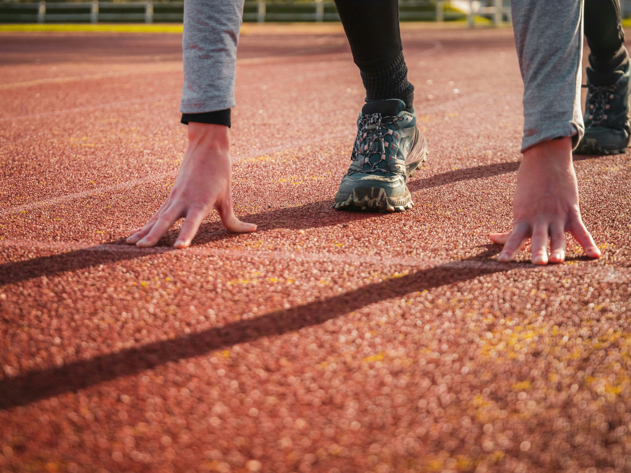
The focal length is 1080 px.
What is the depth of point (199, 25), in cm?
132.3
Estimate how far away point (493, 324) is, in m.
1.111
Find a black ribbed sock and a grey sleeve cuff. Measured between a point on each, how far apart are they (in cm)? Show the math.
Black ribbed sock: pixel (389, 83), depth ≈ 157.1 cm
Grey sleeve cuff: pixel (551, 133), depth ≈ 123.8 cm
Difference in the image plane ≈ 18.3 cm
Depth difference = 157.1 - 123.8 = 33.3 cm
Distance = √(difference in the image plane² + depth difference²) = √(18.3² + 33.3²) = 38.0 cm
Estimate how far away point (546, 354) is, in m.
1.059
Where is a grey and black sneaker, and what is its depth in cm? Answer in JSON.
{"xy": [382, 158], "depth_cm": 151.0}
